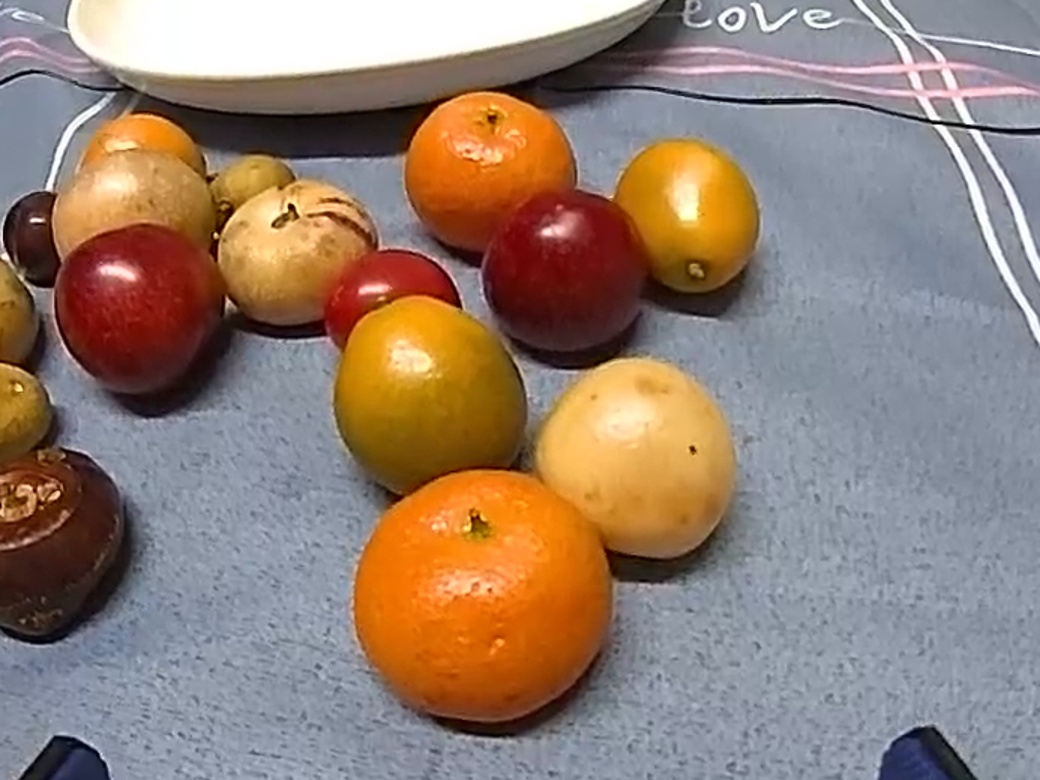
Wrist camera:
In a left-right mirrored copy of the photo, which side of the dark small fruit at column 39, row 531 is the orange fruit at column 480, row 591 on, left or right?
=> left
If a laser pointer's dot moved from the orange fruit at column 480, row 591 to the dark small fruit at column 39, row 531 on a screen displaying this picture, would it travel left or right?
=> left
